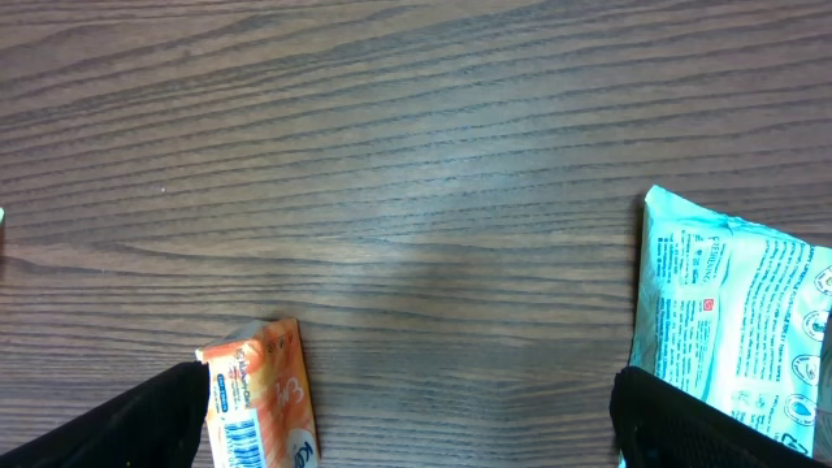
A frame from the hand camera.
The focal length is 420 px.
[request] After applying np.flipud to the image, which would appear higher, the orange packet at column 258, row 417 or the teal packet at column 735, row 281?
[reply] the orange packet
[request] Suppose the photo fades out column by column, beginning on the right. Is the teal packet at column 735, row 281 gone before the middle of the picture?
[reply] yes
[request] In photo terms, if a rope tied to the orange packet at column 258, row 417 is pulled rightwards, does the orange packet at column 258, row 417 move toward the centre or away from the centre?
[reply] toward the centre
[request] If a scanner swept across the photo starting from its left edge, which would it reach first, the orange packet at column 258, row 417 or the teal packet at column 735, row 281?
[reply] the orange packet
